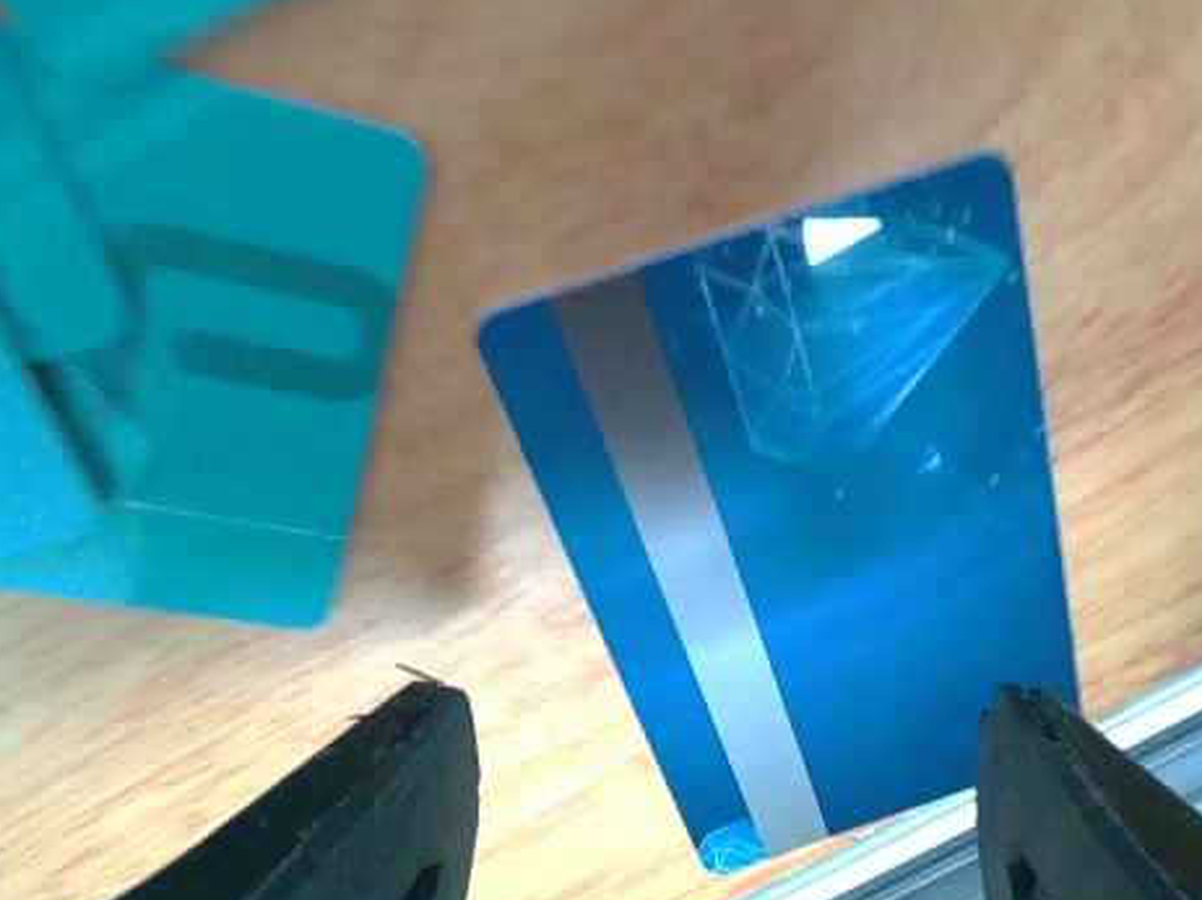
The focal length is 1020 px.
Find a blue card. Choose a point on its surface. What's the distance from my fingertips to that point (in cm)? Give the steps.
Where the fingertips would meet: at (727, 743), depth ≈ 9.5 cm
Blue card: at (784, 422), depth ≈ 10.6 cm
Ahead = object depth - fingertip depth = 10.6 - 9.5 = 1.1 cm
Right of the fingertips ≈ 0.6 cm
Down from the fingertips ≈ -3.0 cm
Straight-line distance = √(ahead² + right² + down²) = √(1.1² + 0.6² + (-3.0)²) = 3.3 cm
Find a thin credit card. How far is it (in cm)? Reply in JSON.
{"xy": [256, 214], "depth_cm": 8.6}
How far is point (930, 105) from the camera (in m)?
0.094
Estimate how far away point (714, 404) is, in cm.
10.3
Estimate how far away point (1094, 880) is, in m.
0.072
